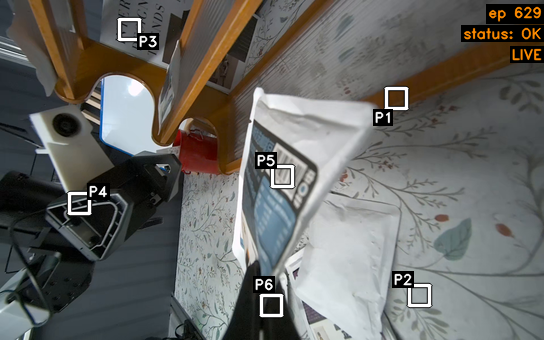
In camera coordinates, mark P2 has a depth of 15.8 centimetres.
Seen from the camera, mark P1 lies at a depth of 17.2 centimetres.
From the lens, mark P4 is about 16.2 centimetres away.
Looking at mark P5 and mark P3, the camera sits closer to mark P5.
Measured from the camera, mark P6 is 6.9 centimetres away.
